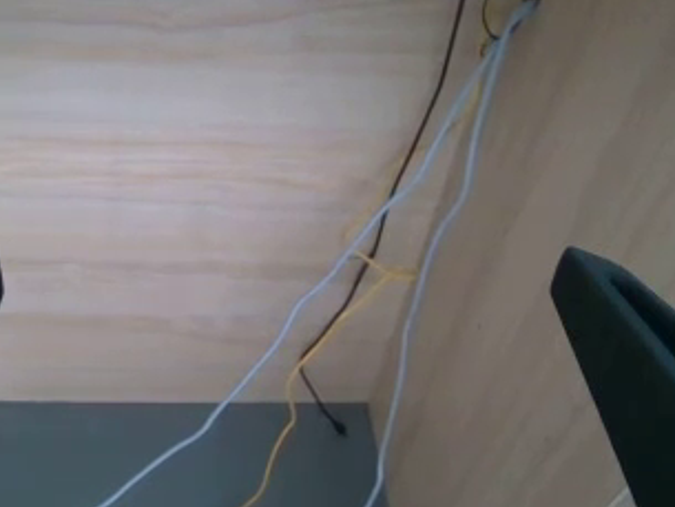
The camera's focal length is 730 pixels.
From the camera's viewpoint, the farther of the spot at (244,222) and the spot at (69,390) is the spot at (69,390).
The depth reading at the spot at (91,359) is 108.1 cm.
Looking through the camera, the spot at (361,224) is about 97.8 cm away.
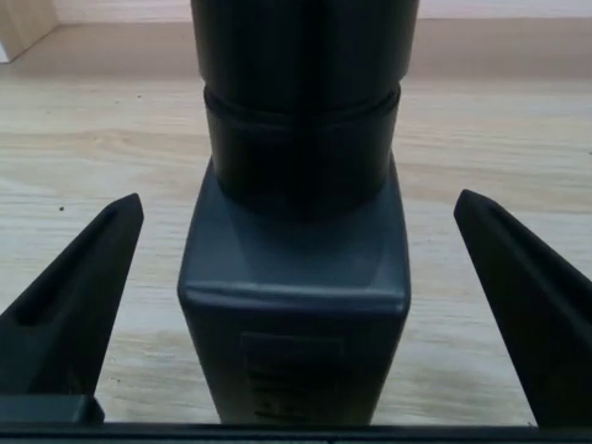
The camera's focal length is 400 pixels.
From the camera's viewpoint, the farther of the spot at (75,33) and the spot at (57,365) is the spot at (75,33).
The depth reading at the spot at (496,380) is 13.7 cm.
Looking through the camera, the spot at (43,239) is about 18.7 cm away.
